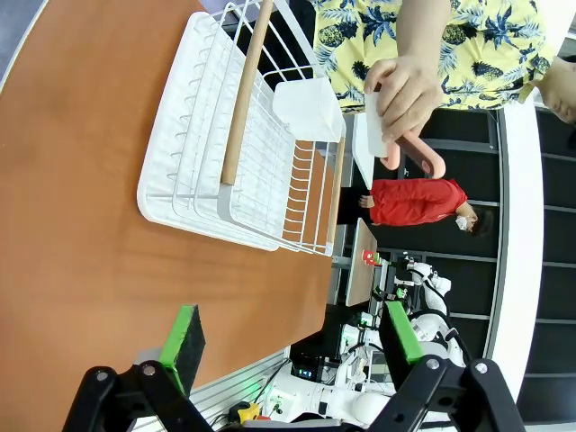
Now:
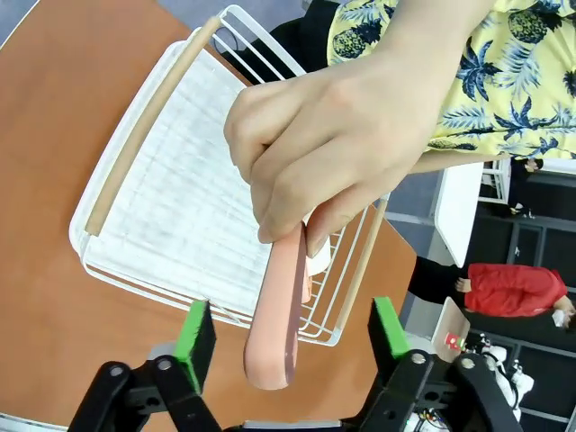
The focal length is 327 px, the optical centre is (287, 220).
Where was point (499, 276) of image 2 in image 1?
[399, 190]
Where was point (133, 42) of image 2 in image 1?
[162, 11]
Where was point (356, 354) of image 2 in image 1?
[316, 272]
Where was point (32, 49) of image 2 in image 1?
[77, 13]
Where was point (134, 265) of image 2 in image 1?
[183, 221]
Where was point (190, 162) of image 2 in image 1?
[210, 120]
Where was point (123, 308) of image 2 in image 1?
[180, 263]
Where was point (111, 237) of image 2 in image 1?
[165, 197]
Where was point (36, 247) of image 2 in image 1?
[106, 223]
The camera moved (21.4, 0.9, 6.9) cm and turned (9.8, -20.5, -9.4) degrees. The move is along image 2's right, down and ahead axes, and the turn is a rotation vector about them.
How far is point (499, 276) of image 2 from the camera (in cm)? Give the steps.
Same point in image 1: (399, 190)
Lens distortion: too large to triangulate
Depth by eye ~ 184.5 cm
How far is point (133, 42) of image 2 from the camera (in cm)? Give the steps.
Same point in image 1: (162, 11)
Lens distortion: too large to triangulate
Depth by eye ~ 34.6 cm
